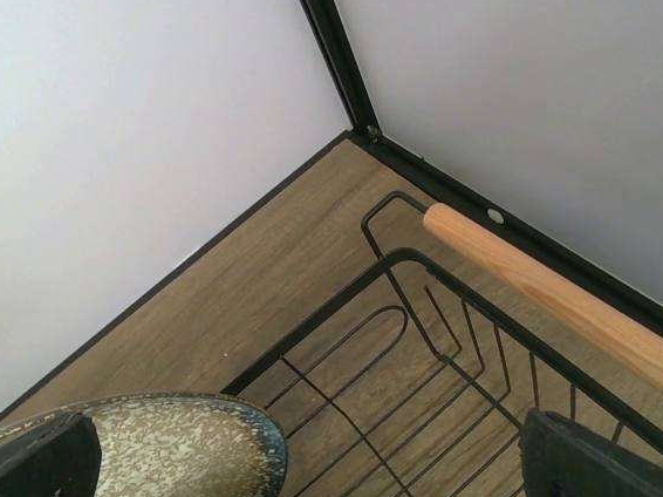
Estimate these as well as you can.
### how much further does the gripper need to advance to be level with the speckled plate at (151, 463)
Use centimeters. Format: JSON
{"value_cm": 13.8}

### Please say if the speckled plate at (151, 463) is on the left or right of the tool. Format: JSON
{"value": "left"}

